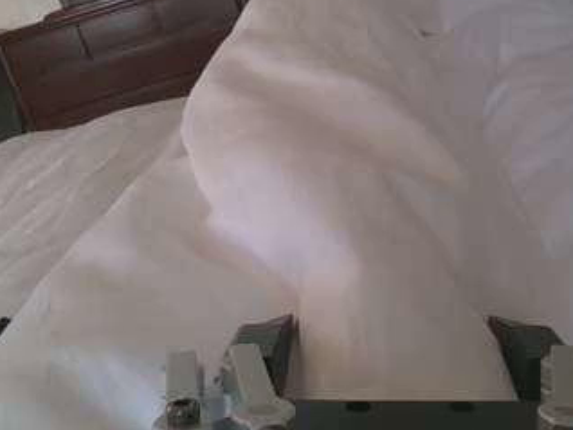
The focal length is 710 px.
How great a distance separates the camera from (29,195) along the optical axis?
1.25 m

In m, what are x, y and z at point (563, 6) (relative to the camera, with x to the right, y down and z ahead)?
(0.328, -0.248, 0.798)

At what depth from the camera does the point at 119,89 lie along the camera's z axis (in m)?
3.25

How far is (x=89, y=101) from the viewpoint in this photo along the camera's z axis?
3274 mm

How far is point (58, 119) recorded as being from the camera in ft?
10.85

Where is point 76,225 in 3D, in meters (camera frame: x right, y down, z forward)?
(-0.284, 0.014, 1.003)

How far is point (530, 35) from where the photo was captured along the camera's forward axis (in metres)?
0.69

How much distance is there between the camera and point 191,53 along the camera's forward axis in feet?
10.41

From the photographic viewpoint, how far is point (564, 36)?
0.75 m

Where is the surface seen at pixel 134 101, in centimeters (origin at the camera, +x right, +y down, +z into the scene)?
(-68.1, -51.7, 326.3)

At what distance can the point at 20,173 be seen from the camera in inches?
58.33

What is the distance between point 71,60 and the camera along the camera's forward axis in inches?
126.27
